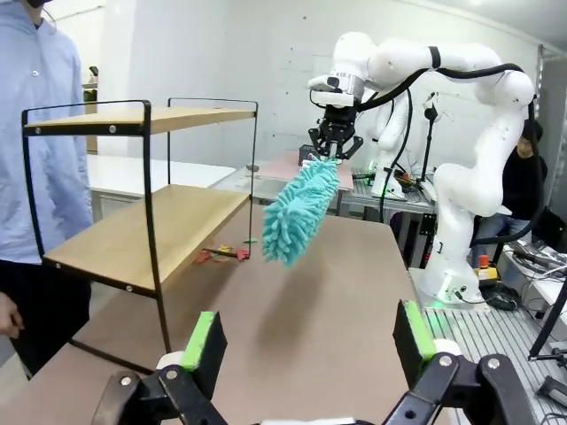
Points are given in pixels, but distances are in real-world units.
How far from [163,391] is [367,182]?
233.9 cm

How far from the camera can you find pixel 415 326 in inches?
4.51

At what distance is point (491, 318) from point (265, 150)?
10.209 ft

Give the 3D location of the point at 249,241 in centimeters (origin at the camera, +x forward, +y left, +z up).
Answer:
(79.9, 8.6, -5.9)

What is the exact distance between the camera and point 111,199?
4.123ft

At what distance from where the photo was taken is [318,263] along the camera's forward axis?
77.3cm

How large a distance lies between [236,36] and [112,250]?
3.497 m

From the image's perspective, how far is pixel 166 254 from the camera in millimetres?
409

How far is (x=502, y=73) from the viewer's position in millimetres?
606

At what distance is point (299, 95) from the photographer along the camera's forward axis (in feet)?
11.029

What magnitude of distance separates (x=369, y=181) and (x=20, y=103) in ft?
7.084

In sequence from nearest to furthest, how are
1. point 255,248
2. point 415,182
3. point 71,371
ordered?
point 71,371
point 255,248
point 415,182

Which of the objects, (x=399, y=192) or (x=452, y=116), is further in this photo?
(x=452, y=116)

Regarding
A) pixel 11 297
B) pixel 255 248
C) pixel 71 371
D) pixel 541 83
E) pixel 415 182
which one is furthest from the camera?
pixel 541 83

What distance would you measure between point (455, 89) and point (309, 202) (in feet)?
11.318

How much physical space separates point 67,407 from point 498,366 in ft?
1.529

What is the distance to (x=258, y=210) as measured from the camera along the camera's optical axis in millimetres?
1087

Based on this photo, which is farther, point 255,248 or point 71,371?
point 255,248

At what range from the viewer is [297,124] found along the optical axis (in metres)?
3.466

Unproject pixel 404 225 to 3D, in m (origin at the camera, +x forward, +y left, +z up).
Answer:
(2.348, -0.925, -0.060)

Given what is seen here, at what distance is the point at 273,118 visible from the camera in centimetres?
347.0

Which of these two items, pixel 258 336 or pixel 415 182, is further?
pixel 415 182

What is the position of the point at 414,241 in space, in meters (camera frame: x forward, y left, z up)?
(2.099, -0.903, -0.165)
